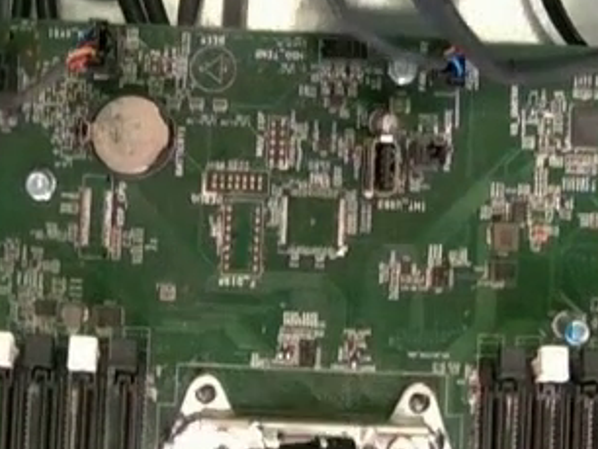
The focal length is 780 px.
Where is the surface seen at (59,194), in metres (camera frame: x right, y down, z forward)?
(-0.063, -0.008, 0.203)

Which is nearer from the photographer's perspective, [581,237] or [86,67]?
[86,67]

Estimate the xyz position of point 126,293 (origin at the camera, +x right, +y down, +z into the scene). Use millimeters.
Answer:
(-45, 18, 204)

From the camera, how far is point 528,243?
210mm

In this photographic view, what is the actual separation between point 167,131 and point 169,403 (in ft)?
0.23

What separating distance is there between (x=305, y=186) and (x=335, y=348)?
4.3 cm

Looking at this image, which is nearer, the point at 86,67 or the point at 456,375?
the point at 86,67

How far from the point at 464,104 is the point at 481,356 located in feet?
0.22

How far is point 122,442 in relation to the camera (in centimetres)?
20.3

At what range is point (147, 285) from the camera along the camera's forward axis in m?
0.20

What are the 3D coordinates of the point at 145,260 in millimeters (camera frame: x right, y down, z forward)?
(-40, 9, 204)

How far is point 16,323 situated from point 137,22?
0.09 m

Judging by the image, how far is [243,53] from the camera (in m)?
0.20

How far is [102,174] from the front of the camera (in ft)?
0.67

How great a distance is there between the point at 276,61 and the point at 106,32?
0.04 metres

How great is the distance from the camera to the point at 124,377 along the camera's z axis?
190mm

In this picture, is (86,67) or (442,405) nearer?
(86,67)

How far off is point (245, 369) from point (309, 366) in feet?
0.06

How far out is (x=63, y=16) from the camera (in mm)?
217

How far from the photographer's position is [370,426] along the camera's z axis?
0.20m

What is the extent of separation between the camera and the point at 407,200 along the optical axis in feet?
0.68
